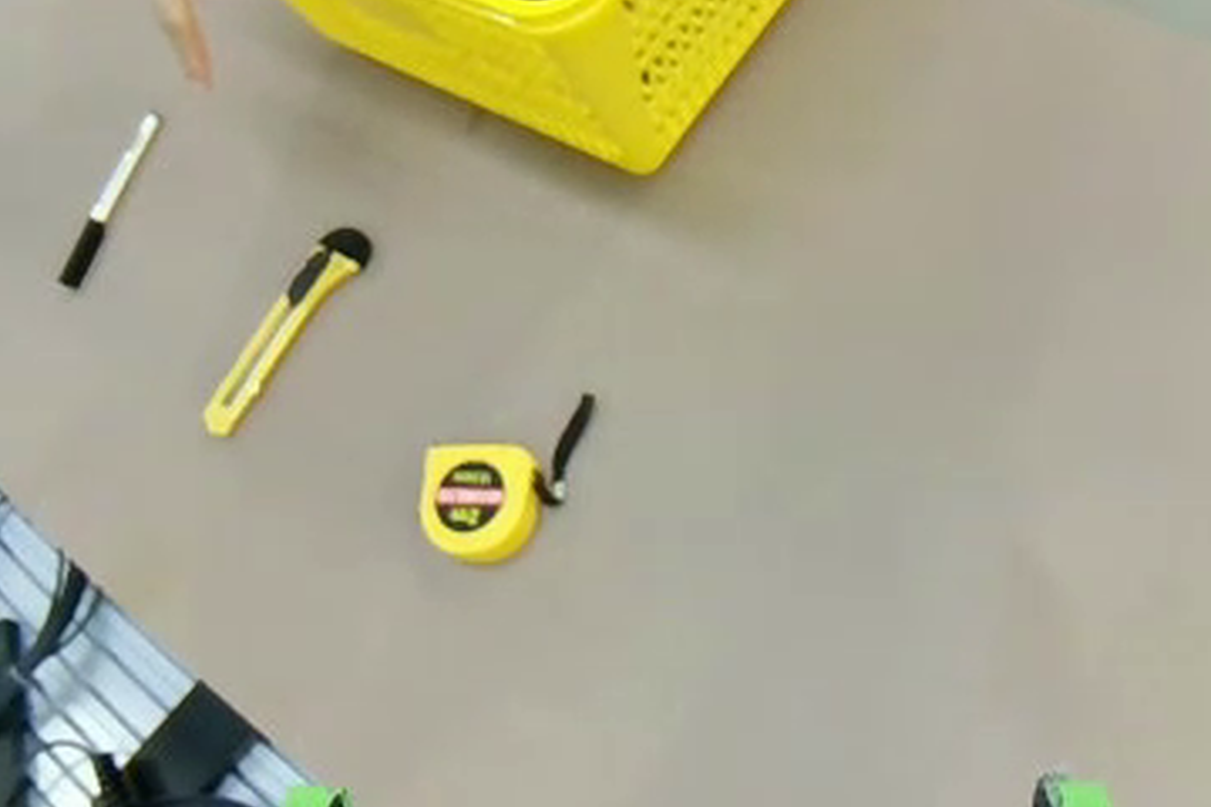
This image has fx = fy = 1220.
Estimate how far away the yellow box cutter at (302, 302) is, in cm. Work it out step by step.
Real size: about 14.4 cm
Endpoints: (205, 424), (358, 232)
Apparent size = sqrt((358 - 205)^2 + (424 - 232)^2) = 246 px
Distance = focal length * real size / apparent size = 1220 * 14.4 / 246 = 71.4 cm
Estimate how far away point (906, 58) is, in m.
0.67
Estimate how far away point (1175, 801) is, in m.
0.50
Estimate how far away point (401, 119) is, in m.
0.73
